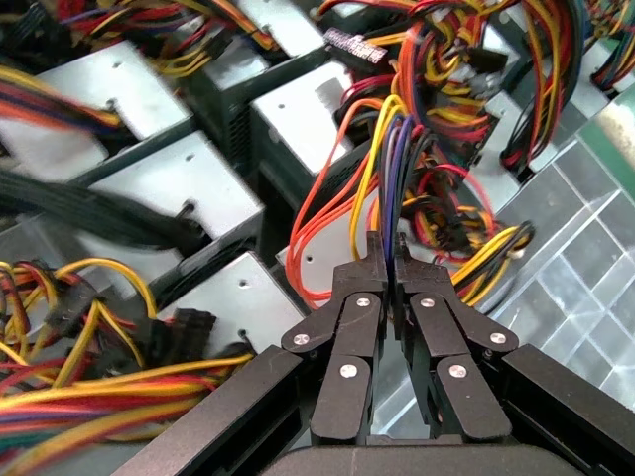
Q: Distance from camera to pixel (71, 40) minus distance to pixel (490, 350): what is it in centimeters? Just the number.
A: 16.4
Q: Please report the distance between the lens and pixel (245, 319). In centimeters, please. Just the number.
A: 24.1
Q: What's the distance to pixel (325, 119) from the camera position in centimeters? Just the number.
A: 27.8
